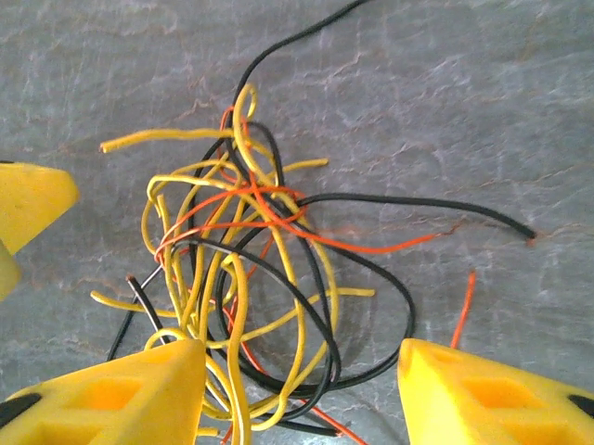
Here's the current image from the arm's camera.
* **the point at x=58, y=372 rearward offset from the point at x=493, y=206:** 7.9 cm
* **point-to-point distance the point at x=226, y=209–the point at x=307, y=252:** 6.2 cm
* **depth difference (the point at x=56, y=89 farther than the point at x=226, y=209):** 8.1 cm
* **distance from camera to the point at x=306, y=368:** 17.0 cm
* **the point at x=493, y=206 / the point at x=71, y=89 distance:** 30.8 cm
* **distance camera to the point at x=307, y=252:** 17.3 cm
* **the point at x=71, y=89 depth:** 28.3 cm
